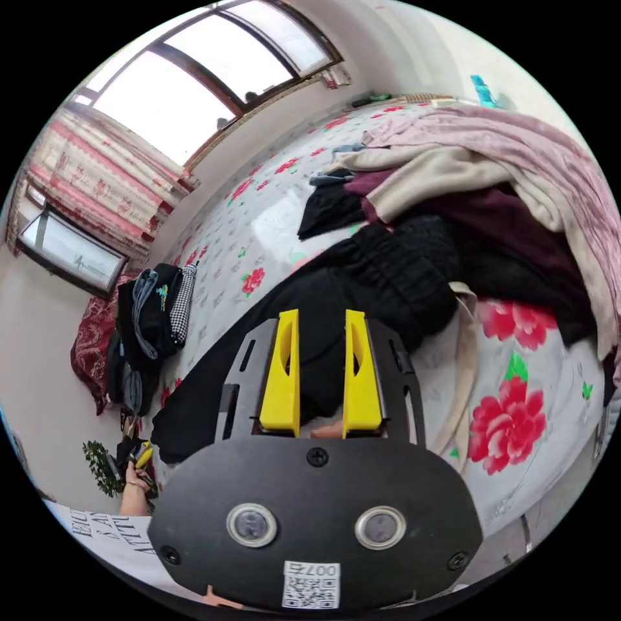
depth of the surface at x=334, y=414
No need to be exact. about 26 cm
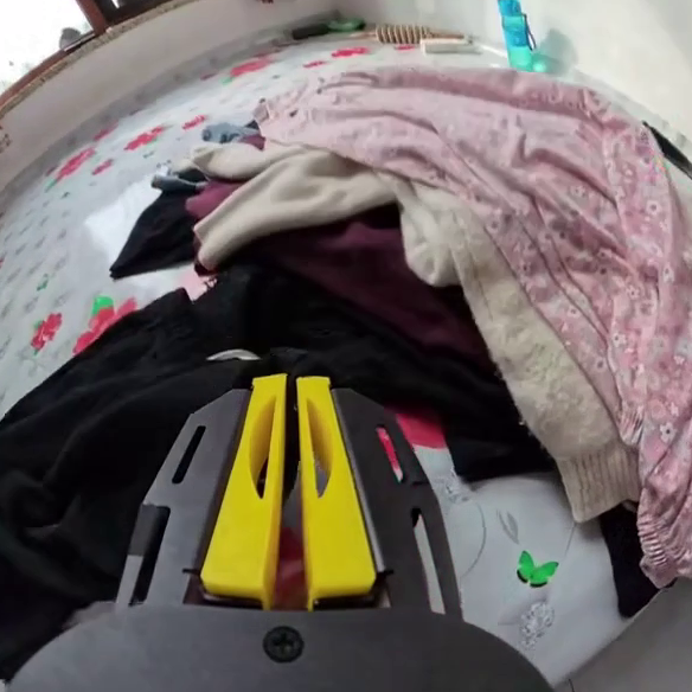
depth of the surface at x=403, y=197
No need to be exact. about 35 cm
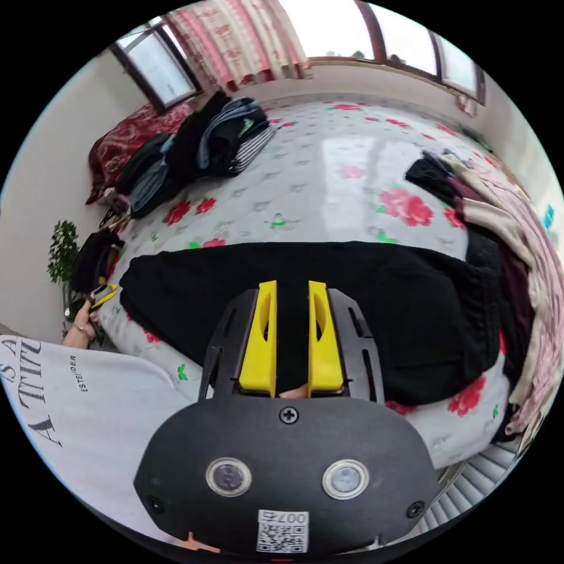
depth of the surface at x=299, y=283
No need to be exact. about 33 cm
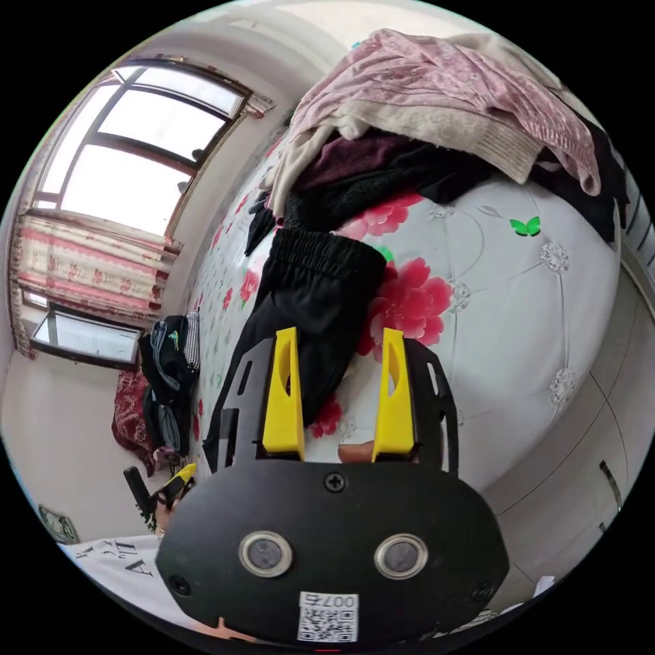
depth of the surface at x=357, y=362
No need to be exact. about 26 cm
